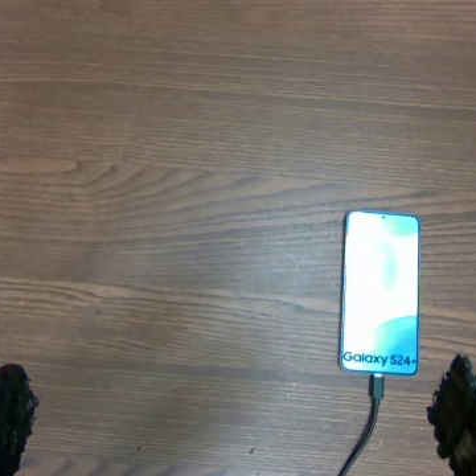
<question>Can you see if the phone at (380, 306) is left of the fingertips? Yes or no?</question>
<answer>no</answer>
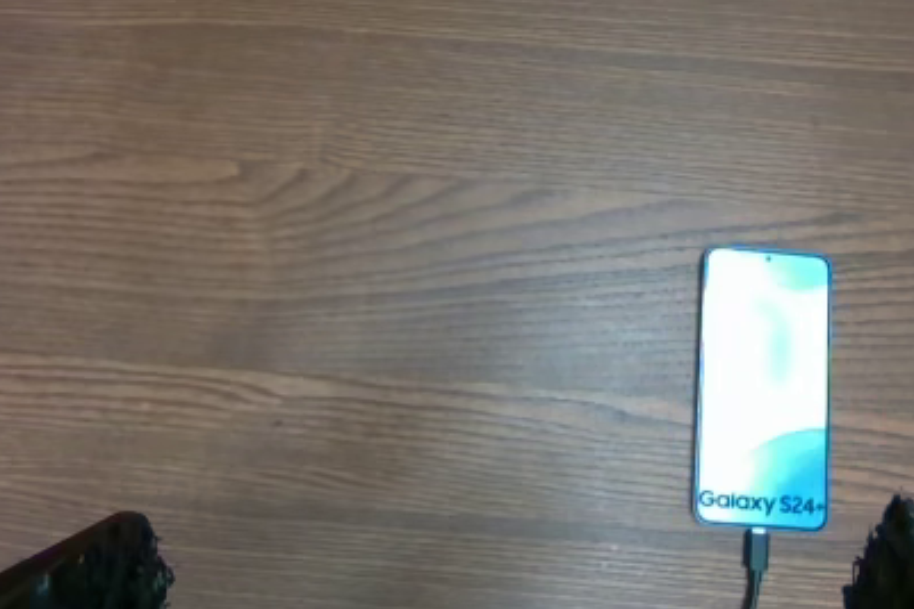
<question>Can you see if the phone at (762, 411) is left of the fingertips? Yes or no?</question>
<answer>no</answer>
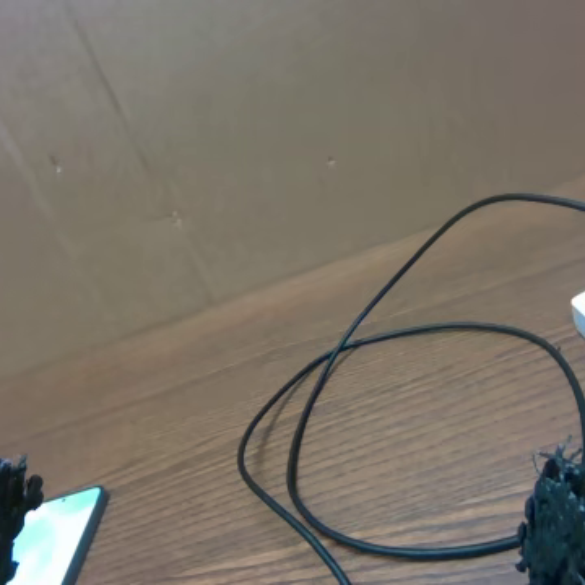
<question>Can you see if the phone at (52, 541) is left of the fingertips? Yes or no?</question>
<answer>yes</answer>
